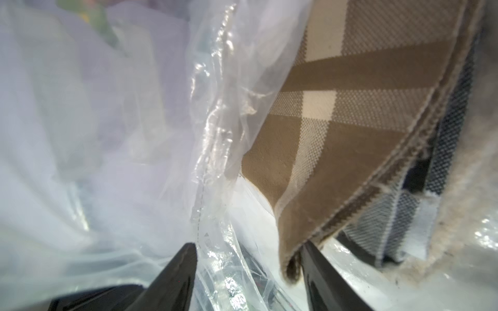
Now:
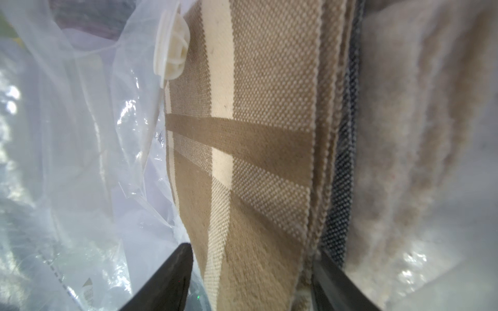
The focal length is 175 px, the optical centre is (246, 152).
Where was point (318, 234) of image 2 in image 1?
moved
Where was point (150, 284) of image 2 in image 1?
on the gripper
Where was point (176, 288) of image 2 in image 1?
on the gripper
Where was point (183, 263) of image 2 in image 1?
on the gripper
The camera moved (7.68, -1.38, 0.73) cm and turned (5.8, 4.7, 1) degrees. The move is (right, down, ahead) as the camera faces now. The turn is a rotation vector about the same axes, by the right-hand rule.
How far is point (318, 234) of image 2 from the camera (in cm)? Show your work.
In image 1: it moved, so can't triangulate
Estimated depth ≈ 7.9 cm
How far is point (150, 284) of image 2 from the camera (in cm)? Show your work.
In image 1: it moves with the camera, so can't triangulate
Estimated depth ≈ 6.6 cm
